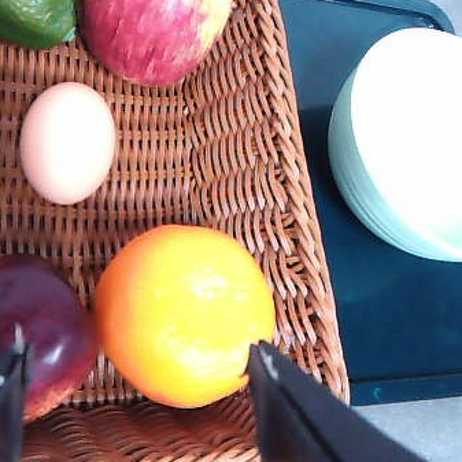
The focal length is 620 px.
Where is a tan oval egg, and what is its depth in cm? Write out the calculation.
Position in the image: (69, 133)
Opposite edges: (67, 82), (67, 203)
Size in pixels = 203 - 82 = 121 px
Physical size ≈ 5.6 cm
Distance = focal length · physical size / size in pixels = 620 · 5.6 / 121 = 28.7 cm
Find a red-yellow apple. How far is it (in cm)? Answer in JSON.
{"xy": [158, 3], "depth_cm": 27.8}
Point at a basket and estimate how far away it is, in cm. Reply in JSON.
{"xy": [209, 151], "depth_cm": 33.2}
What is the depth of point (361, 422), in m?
0.093
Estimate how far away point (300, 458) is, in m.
0.096
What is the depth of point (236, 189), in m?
0.316
